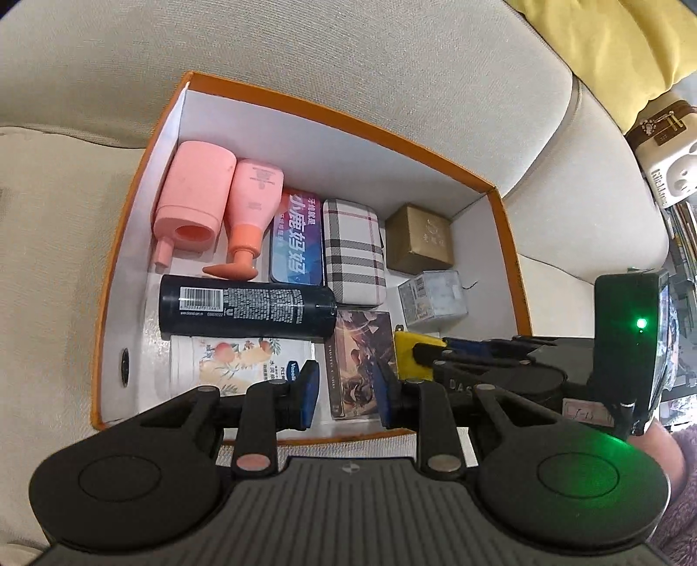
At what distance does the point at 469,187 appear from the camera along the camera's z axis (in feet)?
0.980

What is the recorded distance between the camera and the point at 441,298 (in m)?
0.310

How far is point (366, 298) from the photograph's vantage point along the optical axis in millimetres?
287

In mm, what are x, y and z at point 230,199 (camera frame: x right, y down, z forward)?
(-105, -77, 239)

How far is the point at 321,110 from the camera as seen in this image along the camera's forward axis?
21.3 centimetres

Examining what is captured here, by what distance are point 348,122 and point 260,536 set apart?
0.255 metres

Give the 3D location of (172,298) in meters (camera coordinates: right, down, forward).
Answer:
(-0.128, 0.003, 0.194)

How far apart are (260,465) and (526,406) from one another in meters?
0.072

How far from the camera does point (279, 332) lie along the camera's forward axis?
241mm

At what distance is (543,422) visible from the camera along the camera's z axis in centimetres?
7.4

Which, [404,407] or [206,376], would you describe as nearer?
[404,407]

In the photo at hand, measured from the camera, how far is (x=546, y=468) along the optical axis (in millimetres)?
52

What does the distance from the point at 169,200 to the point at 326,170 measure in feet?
0.453

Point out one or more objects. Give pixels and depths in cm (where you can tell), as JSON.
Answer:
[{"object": "blue tin", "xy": [296, 235], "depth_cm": 27.9}, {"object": "white bottle", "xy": [235, 364], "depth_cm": 21.5}, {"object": "orange box", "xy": [510, 244], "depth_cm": 28.3}, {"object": "plaid case", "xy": [353, 250], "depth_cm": 29.4}, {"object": "clear cube", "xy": [434, 296]}, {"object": "gold box", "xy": [421, 240], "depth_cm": 31.4}]

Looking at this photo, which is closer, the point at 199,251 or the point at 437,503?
the point at 437,503

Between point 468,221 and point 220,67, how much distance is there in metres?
0.286

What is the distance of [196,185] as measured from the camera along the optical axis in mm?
203
